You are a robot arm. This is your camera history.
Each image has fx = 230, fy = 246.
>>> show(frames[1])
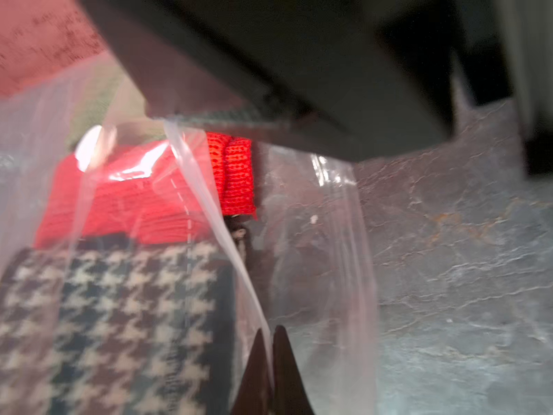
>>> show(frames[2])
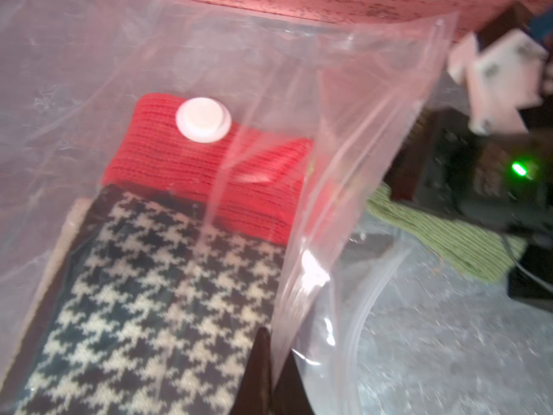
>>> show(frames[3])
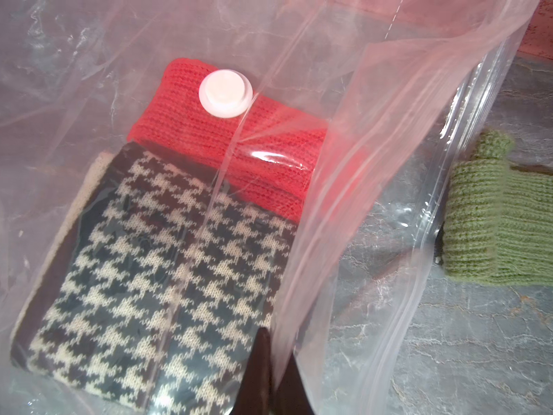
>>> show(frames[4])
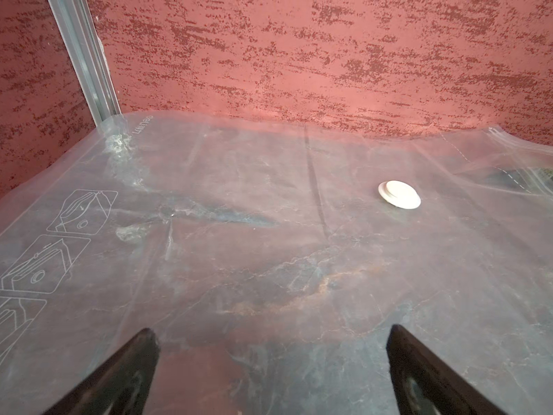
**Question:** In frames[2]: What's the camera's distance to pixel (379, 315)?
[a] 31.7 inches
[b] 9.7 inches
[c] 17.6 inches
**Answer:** [b] 9.7 inches

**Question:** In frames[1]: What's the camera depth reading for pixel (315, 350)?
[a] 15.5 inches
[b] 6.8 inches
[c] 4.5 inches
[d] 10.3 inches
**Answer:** [b] 6.8 inches

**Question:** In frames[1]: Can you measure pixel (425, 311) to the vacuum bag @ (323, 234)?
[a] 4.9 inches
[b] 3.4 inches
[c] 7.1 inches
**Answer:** [b] 3.4 inches

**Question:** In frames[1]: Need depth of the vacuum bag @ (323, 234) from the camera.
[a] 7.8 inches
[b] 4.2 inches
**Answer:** [a] 7.8 inches

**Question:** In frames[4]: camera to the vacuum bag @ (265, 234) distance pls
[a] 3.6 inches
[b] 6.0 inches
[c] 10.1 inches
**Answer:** [c] 10.1 inches

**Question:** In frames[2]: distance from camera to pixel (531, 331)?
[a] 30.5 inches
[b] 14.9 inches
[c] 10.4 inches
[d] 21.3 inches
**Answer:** [c] 10.4 inches

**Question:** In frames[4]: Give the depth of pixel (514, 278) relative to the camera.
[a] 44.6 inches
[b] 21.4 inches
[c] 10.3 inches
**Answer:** [c] 10.3 inches

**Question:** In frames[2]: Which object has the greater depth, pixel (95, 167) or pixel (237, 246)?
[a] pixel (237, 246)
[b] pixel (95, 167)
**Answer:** [b] pixel (95, 167)

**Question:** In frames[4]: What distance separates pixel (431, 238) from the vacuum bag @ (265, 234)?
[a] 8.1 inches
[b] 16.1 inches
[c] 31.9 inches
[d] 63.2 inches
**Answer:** [a] 8.1 inches

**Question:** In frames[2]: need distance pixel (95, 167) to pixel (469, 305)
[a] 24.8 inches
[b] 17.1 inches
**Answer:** [b] 17.1 inches

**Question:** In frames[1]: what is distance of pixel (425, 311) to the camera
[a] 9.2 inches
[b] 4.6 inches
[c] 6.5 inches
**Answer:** [c] 6.5 inches

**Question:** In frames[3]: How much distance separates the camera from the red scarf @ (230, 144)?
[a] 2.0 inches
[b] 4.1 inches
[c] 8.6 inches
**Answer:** [c] 8.6 inches

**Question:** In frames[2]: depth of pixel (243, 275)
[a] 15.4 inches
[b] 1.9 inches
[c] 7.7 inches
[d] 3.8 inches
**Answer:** [c] 7.7 inches

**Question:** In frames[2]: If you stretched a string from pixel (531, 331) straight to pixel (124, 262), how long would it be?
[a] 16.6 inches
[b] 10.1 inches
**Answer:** [a] 16.6 inches

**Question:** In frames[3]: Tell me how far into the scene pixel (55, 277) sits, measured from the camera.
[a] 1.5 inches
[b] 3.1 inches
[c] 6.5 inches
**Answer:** [c] 6.5 inches

